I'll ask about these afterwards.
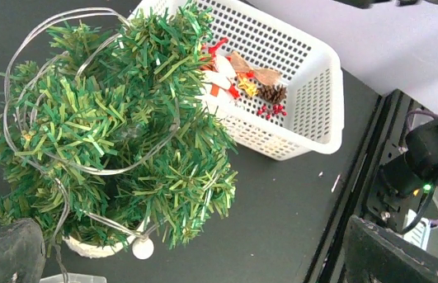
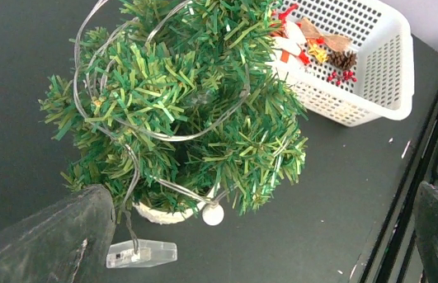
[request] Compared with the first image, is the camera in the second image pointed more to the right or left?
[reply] left
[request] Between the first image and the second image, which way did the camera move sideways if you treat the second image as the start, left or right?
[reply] right
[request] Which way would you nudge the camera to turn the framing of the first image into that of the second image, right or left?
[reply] left
